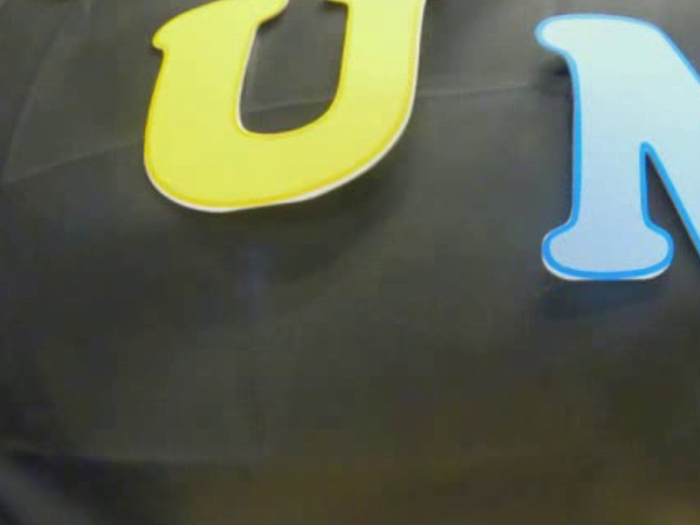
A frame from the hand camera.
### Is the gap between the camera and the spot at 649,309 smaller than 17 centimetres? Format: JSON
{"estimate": false}

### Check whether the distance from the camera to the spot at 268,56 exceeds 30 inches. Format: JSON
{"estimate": false}

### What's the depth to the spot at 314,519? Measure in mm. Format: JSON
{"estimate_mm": 514}

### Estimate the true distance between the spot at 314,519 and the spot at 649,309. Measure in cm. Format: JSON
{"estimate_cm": 43.3}

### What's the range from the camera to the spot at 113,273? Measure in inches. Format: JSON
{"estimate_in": 22.3}

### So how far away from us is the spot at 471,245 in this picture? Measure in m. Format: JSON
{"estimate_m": 0.462}

